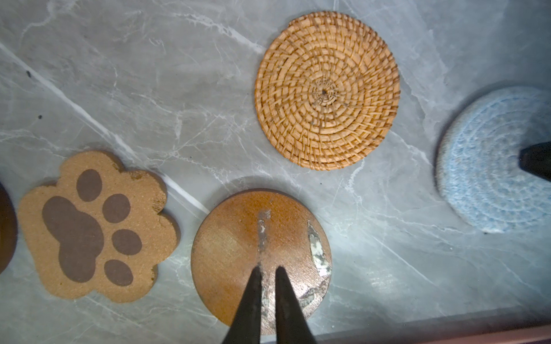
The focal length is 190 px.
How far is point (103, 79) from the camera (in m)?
0.150
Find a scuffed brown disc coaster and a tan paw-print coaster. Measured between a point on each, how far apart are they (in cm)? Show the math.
Scuffed brown disc coaster: at (261, 228), depth ≈ 14.6 cm
Tan paw-print coaster: at (100, 237), depth ≈ 15.4 cm
Difference in the image plane ≈ 12.9 cm
Depth difference = 15.4 - 14.6 = 0.8 cm
Straight-line distance = √(difference in the image plane² + depth difference²) = √(12.9² + 0.8²) = 12.9 cm
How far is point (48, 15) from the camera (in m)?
0.147
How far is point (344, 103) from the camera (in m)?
0.144
